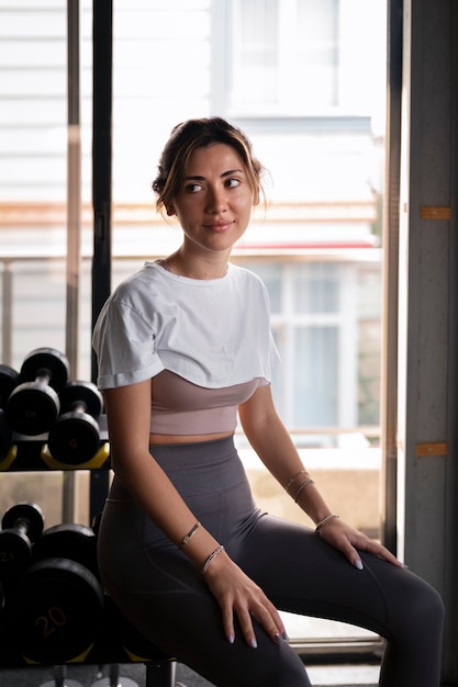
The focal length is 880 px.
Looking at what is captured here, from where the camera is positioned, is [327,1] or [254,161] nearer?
[254,161]

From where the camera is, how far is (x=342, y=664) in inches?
96.3

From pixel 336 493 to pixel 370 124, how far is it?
1.14 m

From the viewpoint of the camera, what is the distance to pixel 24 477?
2541 millimetres

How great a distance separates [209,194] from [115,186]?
108cm

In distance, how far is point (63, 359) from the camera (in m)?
2.24

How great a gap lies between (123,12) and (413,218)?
98 cm

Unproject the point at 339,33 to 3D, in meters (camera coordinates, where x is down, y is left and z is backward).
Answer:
(-0.88, -0.32, -2.50)

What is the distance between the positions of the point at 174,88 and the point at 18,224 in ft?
1.92

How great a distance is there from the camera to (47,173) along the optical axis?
8.05 feet

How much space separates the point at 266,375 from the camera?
1.62 meters

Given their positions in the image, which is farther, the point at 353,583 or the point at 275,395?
the point at 275,395

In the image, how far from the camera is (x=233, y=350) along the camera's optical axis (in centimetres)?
154

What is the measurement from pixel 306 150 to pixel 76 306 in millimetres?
810

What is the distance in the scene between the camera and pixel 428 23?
7.34 ft

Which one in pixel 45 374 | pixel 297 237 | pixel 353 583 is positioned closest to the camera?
pixel 353 583

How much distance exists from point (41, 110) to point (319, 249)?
0.91 meters

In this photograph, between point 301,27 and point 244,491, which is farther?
point 301,27

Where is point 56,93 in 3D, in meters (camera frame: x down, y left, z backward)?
(-0.69, 0.48, -2.42)

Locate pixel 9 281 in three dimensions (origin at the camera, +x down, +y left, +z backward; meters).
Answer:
(-0.18, 0.62, -2.48)

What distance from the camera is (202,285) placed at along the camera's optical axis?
1517 millimetres

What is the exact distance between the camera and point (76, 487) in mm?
2549

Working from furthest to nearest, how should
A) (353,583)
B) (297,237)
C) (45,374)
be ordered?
1. (297,237)
2. (45,374)
3. (353,583)
